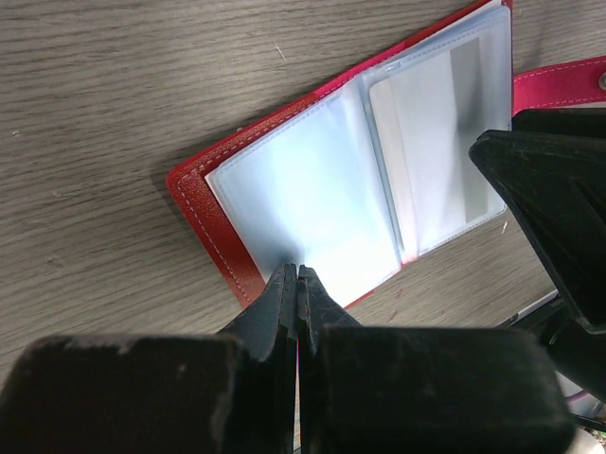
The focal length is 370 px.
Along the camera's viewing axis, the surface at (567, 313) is 0.313 meters out.
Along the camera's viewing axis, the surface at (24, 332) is 0.116 meters out.
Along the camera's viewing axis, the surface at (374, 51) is 0.136 meters out.
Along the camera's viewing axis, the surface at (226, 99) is 0.118 meters out.
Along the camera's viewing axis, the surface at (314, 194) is 0.142 meters out.
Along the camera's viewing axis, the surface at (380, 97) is 0.139 meters out.
